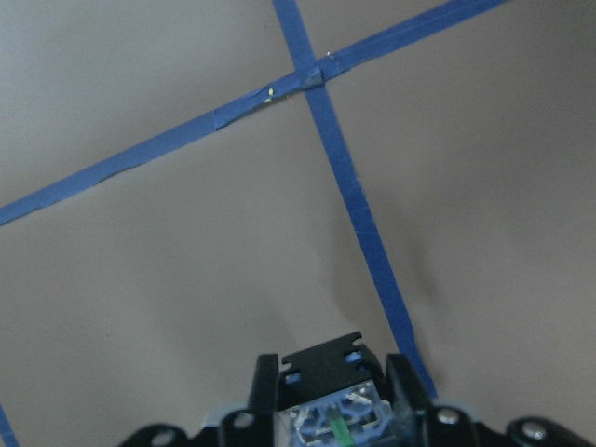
Q: does the camera sit more than 7.5 inches from the spot at pixel (8, 367)
Return a boolean.
A: True
Q: Calculate the distance from the spot at pixel (50, 273) to the spot at pixel (296, 272). Round it.
A: 5 inches
Q: Check whether the distance from the camera to the spot at pixel (296, 272) exceeds 20 inches. Return a boolean.
A: False
Q: Estimate the true distance between the spot at pixel (141, 249) and the spot at pixel (41, 150). Round it.
A: 3 inches
Q: Quick one: depth of the spot at pixel (24, 72)? Round it.
A: 9 inches
Q: How far are the spot at pixel (77, 314) and the spot at pixel (8, 367) from each other? Round it.
A: 2 inches
Q: how far away is the spot at pixel (141, 249) from the camera in this shot
Round it.
A: 9 inches
